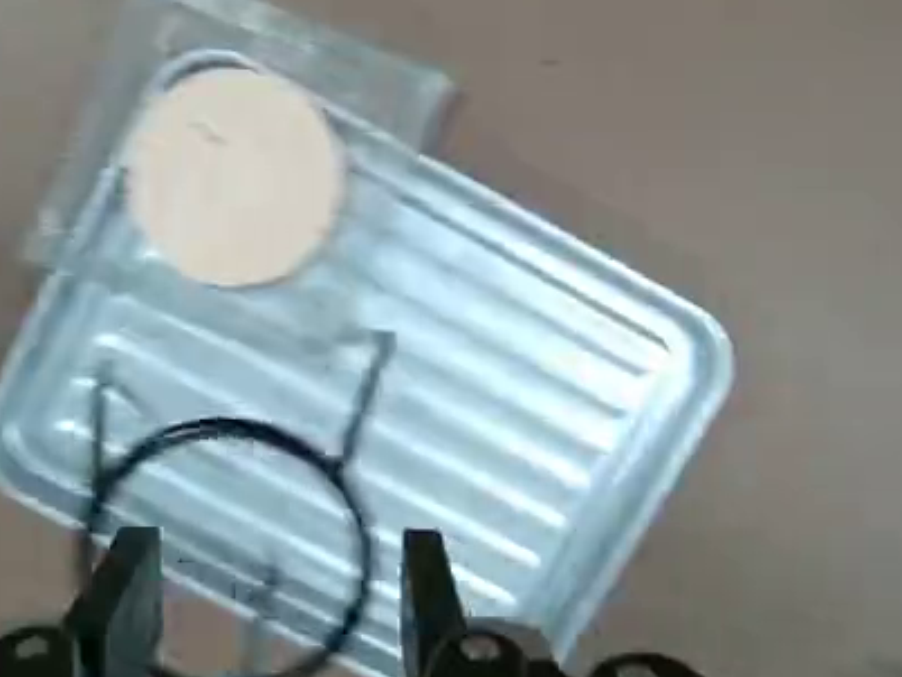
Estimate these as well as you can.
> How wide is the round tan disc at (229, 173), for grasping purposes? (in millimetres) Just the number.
84
